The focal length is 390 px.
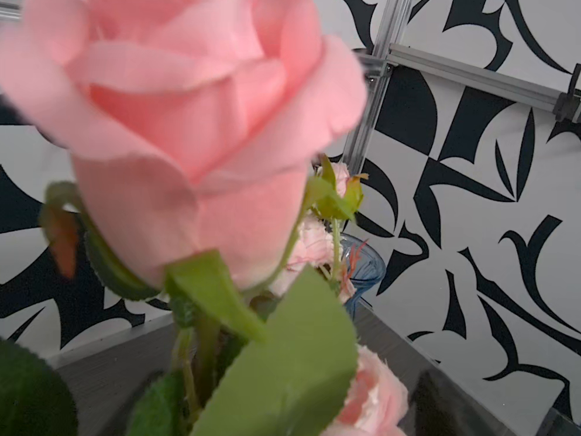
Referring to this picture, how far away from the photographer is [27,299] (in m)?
0.499

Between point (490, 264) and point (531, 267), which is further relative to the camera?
point (490, 264)

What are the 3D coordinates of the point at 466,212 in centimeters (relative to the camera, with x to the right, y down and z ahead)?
(30.9, -1.3, 69.0)

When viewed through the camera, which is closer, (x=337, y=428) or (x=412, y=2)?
(x=337, y=428)

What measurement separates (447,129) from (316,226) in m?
0.559

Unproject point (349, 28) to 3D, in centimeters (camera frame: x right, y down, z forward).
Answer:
(10.3, -31.4, 65.9)

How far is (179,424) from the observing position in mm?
86

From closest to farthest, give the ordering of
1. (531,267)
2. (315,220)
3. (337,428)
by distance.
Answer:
(337,428), (315,220), (531,267)

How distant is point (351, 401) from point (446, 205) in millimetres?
633

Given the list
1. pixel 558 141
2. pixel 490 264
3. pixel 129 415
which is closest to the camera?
pixel 129 415

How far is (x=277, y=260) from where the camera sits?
84 millimetres

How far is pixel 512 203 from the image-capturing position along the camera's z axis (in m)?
0.637

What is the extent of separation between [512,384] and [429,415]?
0.720m

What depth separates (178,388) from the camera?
0.088 meters

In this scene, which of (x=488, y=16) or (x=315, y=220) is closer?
(x=315, y=220)

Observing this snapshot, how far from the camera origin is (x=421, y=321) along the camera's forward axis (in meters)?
0.790

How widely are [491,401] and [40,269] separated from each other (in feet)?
2.412

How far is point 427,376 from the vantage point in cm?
9.7

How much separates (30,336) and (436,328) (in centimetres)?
66.2

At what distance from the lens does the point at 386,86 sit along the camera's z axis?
0.757 m

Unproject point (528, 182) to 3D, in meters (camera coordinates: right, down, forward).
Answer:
(0.374, -0.054, 0.616)

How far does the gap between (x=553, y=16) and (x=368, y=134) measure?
356 millimetres

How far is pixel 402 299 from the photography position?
81.4 centimetres
